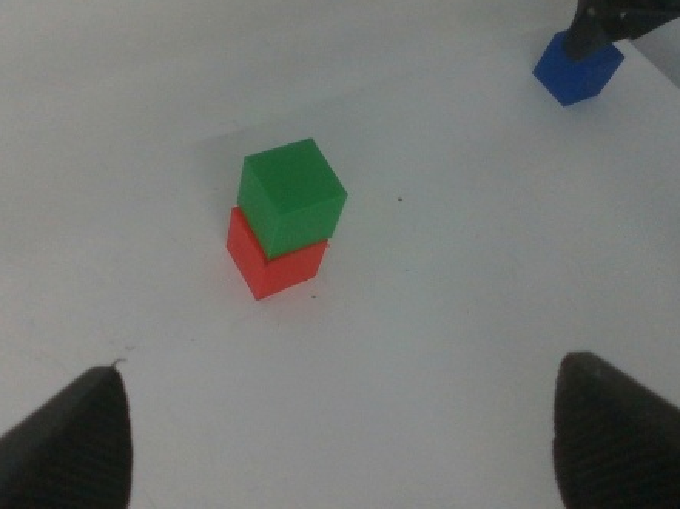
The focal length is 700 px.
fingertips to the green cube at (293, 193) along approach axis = 12 inches.
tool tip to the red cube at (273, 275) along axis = 13 inches.
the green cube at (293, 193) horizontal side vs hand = Left.
